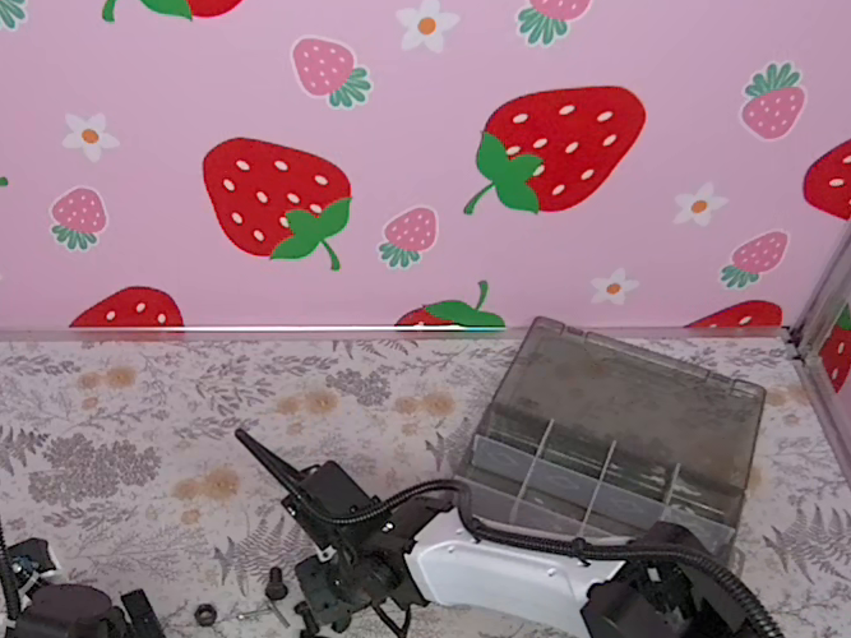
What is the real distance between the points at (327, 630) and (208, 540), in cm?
17.2
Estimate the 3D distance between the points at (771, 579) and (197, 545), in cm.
62.6
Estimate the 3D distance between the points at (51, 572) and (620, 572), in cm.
44.5
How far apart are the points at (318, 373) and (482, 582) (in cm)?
58.5
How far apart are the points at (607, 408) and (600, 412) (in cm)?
1.1
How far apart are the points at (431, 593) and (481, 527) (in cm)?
7.4
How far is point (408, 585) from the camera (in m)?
0.711
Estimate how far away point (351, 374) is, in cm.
119.4
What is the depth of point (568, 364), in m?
1.209
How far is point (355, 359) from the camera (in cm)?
121.8
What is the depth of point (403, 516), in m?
0.756
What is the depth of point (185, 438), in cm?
113.1
